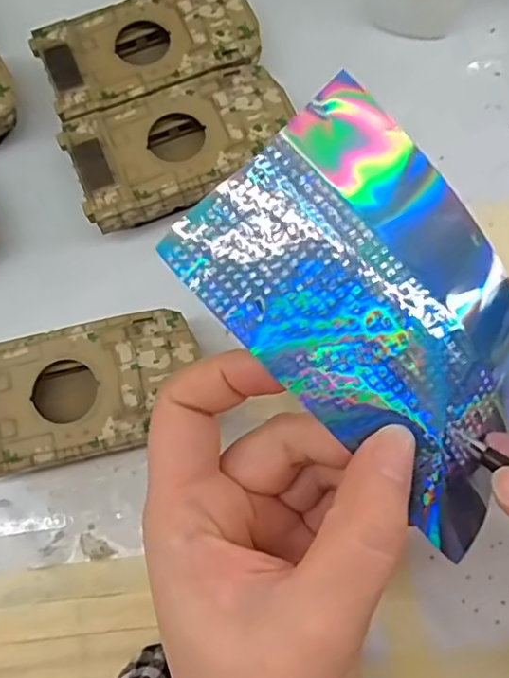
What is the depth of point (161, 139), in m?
0.25
